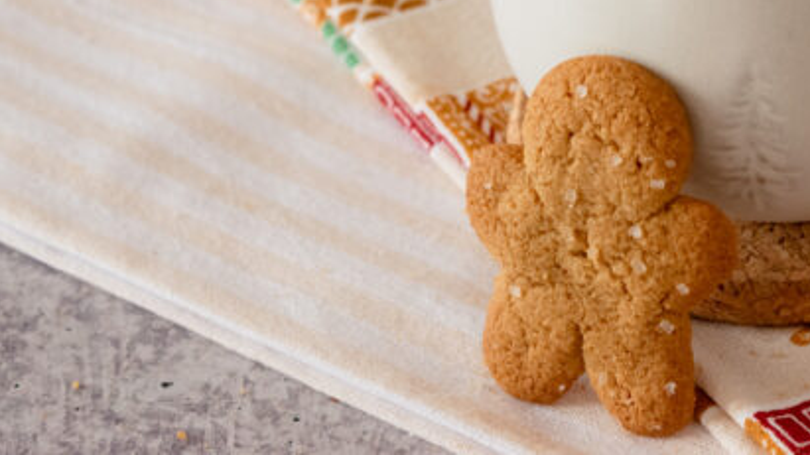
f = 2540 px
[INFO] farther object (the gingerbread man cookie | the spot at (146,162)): The spot at (146,162).
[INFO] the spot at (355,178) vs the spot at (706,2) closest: The spot at (706,2).
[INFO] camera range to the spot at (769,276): 42.5 cm.
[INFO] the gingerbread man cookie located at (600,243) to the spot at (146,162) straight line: 11.0 cm.
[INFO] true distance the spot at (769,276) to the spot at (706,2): 5.7 cm.
